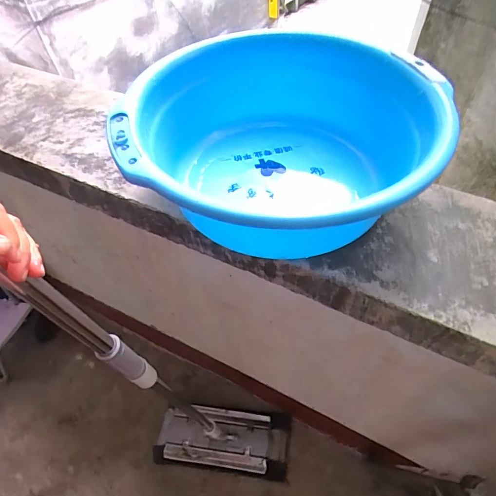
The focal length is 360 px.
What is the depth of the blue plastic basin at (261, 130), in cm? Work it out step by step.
Edge pixels: (106, 139), (458, 139)
Real size ~ 39.9 cm
Size in the image = 458 - 106 = 352 px
Depth = focal length * real size / size in the image = 360 * 39.9 / 352 = 40.8 cm
